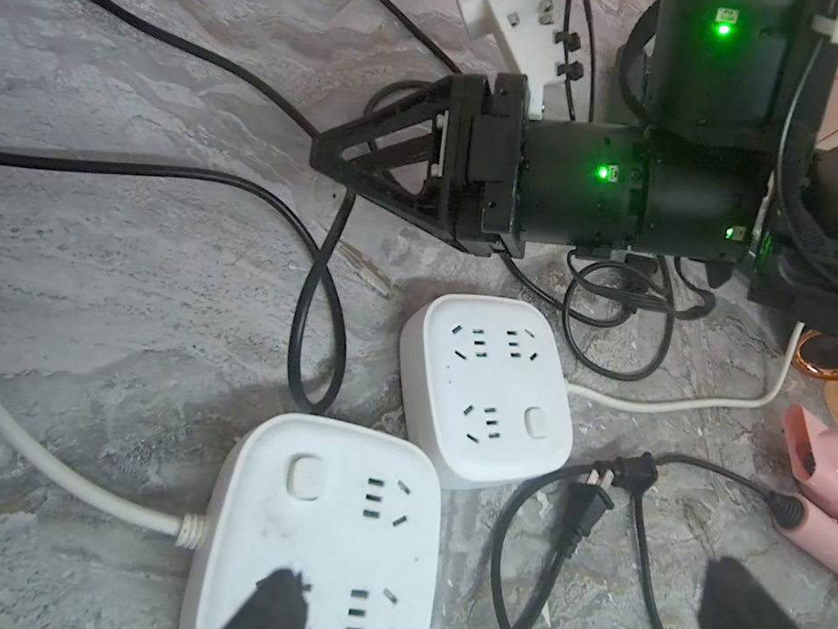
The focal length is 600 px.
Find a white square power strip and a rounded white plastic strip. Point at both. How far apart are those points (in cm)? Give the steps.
White square power strip: pixel (322, 506), depth ≈ 24.7 cm
Rounded white plastic strip: pixel (187, 528), depth ≈ 22.4 cm
Gap in the image plane ≈ 4.4 cm
Depth gap = 24.7 − 22.4 = 2.3 cm
Total distance = √(gap in the image plane² + depth gap²) = √(4.4² + 2.3²) = 5.0 cm
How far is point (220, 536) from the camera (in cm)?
22.0
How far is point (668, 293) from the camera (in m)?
0.513
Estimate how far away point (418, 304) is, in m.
0.352
